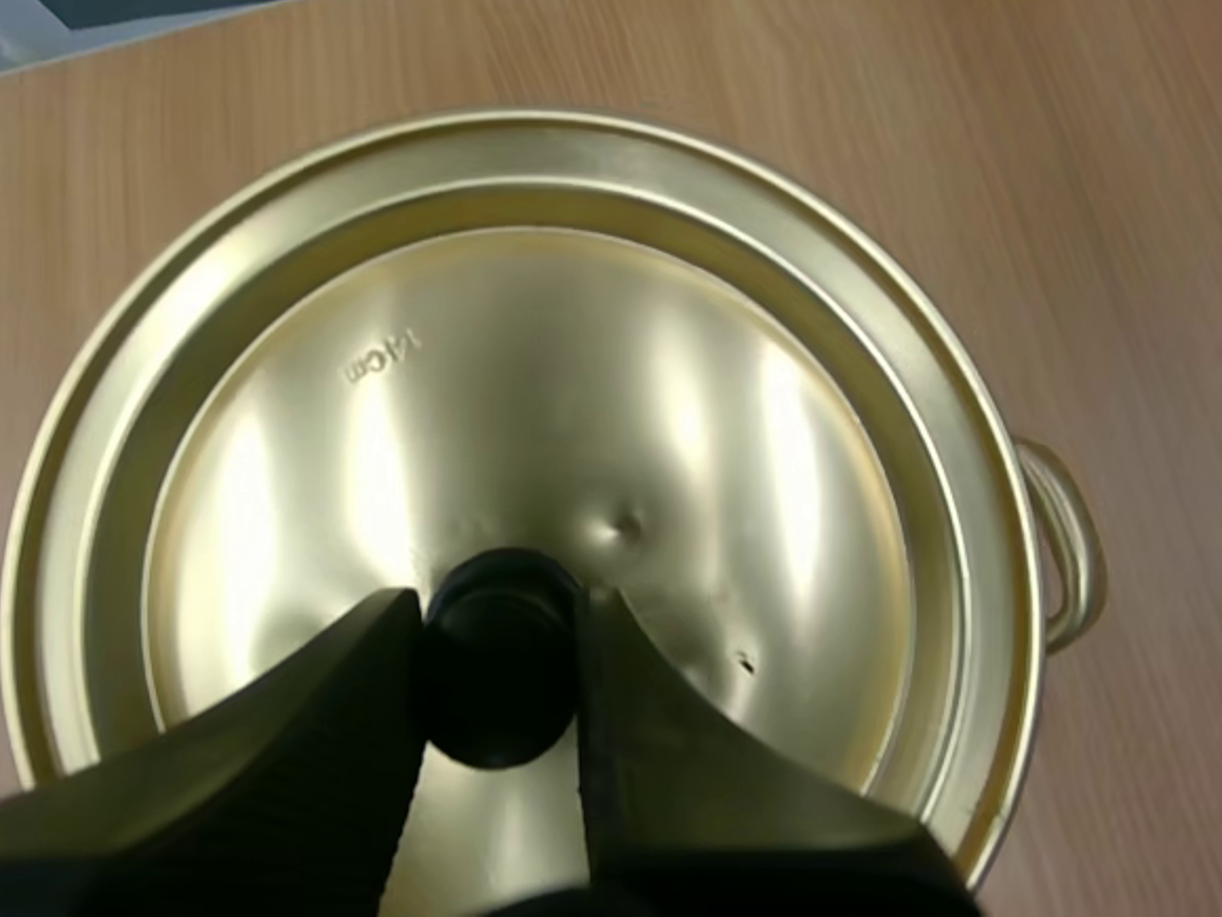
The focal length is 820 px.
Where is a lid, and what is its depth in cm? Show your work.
Location: (580, 338)
Opposite edges: (49, 421), (1026, 523)
Apparent size = √((1026 - 49)² + (523 - 421)²) = 982 px
Real size ≈ 16.9 cm
Distance = focal length · real size / apparent size = 820 · 16.9 / 982 = 14.1 cm
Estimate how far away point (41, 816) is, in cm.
6.0
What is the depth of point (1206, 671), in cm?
24.2
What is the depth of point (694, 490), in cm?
15.1
